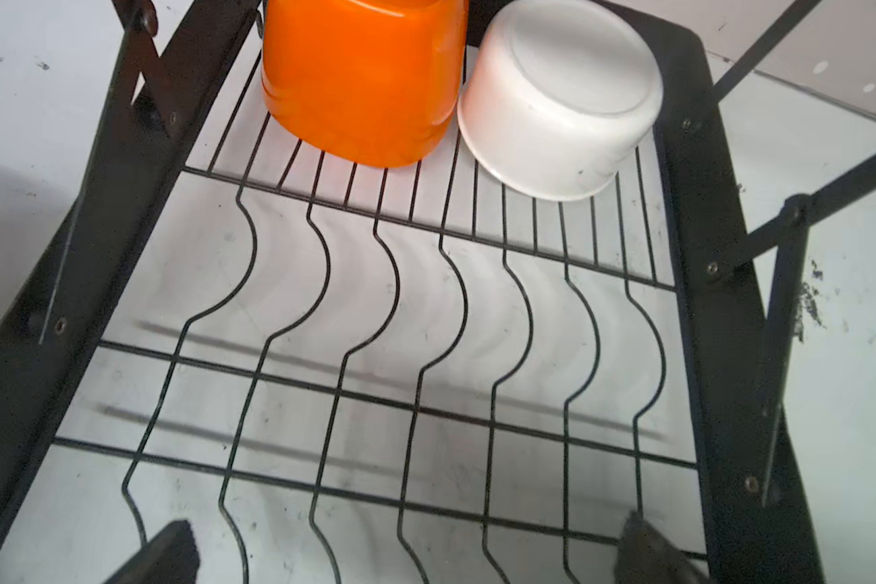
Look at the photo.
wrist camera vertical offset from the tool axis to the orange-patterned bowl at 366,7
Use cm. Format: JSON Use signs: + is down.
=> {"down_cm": -9.7}
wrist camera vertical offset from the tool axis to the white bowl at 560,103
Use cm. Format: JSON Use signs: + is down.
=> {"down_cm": -5.9}
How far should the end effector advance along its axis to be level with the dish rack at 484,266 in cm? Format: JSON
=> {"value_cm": 16.4}
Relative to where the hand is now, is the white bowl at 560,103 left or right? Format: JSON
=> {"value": "right"}
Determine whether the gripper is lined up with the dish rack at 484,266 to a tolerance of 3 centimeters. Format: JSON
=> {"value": false}
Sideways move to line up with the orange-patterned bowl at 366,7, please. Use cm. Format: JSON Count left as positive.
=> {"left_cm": 1.4}
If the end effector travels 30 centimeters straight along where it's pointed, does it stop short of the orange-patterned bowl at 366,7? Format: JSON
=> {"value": false}
